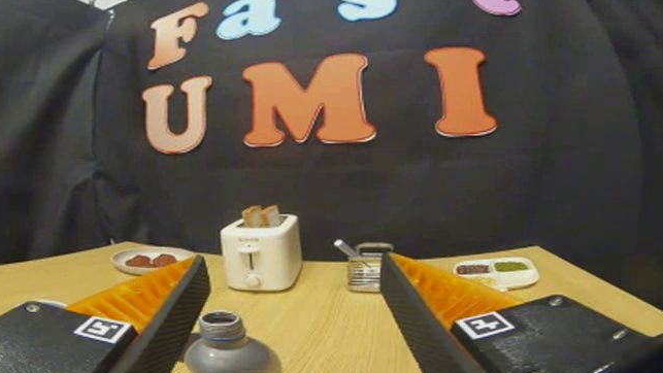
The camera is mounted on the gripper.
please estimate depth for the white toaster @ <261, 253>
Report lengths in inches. approximately 23.2 in
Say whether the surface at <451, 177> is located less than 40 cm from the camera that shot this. no
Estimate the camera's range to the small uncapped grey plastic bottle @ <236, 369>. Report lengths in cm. approximately 21.0 cm
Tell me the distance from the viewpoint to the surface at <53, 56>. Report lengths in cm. approximately 78.5 cm
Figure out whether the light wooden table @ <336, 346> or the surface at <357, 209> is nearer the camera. the light wooden table @ <336, 346>
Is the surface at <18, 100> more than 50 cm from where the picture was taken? yes
